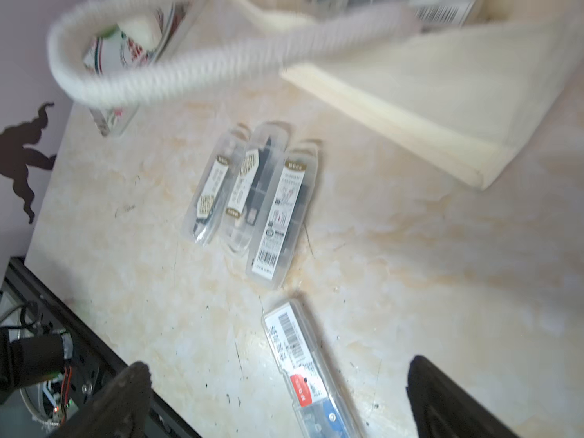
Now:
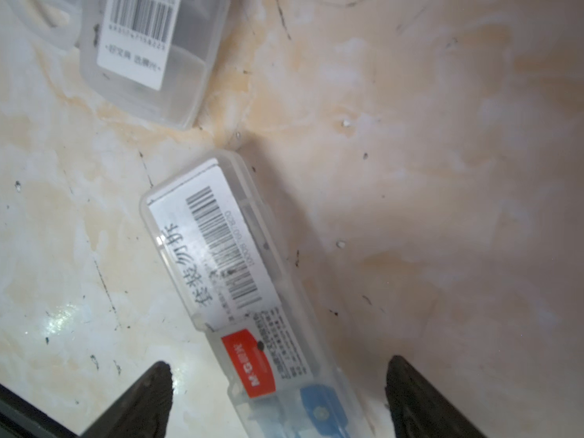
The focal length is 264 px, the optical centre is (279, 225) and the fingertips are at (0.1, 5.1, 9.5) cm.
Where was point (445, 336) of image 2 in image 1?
[387, 383]
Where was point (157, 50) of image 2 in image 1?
[271, 267]
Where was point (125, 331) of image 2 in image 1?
[245, 380]
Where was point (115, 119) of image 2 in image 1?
[251, 283]
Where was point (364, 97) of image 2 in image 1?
[341, 280]
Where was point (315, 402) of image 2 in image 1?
[330, 410]
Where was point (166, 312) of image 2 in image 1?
[265, 370]
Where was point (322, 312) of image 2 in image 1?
[332, 369]
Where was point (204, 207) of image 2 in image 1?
[284, 320]
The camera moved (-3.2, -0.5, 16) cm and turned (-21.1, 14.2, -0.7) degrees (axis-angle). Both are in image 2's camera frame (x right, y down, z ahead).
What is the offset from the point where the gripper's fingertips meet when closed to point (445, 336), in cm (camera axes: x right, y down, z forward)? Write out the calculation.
In image 1: (387, 383)
Lens distortion: small
With the camera's turn undone = (387, 383) rotated by (21.1, -14.2, 0.7) degrees = (306, 266)
Parallax in x = 306 - 445 = -139 px
Pixels from centre = 306 - 279 = 27 px
Depth = (focal length * move right - pixels from centre * move ahead) / parallax = (264 * (-3.2) - 27 * 16) / (-139) = (-844.8 - 432) / (-139) = -1276.8 / (-139) = 9.2 cm
Right of the camera ~ 5.8 cm
Down from the camera ~ 3.6 cm
From the fingertips = (right, down, depth) - fingertips = (5.8, 3.6, 9.2) - (0.1, 5.1, 9.5) = (5.7, -1.5, -0.3) cm
Between the fingers? no
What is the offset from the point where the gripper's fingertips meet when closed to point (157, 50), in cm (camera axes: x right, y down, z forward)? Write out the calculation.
In image 1: (271, 267)
Lens distortion: small, but non-square pixels can throw off triangulation
Depth ~ 8.1 cm
Right of the camera ~ -3.8 cm
Down from the camera ~ -5.0 cm
From the fingertips = (right, down, depth) - fingertips = (-3.8, -5.0, 8.1) - (0.1, 5.1, 9.5) = (-3.9, -10.1, -1.4) cm
Between the fingers? no
